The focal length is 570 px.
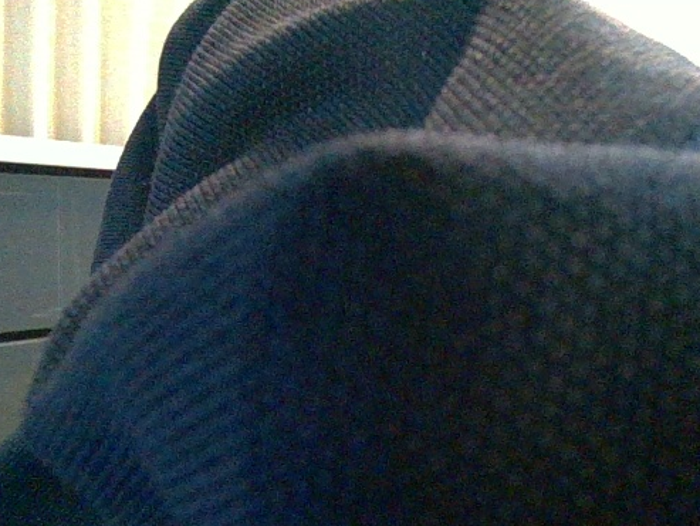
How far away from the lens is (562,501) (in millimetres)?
53

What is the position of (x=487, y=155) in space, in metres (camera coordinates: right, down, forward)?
(0.015, -0.012, 0.061)

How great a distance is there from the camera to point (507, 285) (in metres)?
0.057

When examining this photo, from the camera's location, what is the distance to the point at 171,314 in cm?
6.7

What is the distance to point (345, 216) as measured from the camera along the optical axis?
2.44 inches

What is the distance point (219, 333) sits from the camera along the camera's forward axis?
6.5 cm

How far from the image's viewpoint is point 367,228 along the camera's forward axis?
0.061 metres

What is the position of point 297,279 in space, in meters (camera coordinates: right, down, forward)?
(-0.006, 0.002, 0.063)

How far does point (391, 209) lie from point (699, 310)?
0.033 m

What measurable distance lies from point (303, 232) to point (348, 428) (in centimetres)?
2.2

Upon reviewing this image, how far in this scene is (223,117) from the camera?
7.2cm

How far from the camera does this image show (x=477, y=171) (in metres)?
0.060

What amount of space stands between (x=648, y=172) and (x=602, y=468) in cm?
3.1

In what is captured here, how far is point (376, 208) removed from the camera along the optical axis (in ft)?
0.202

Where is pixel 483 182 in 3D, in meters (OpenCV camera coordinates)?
(0.014, -0.009, 0.060)

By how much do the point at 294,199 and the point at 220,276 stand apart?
12mm

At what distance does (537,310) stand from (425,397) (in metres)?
0.015
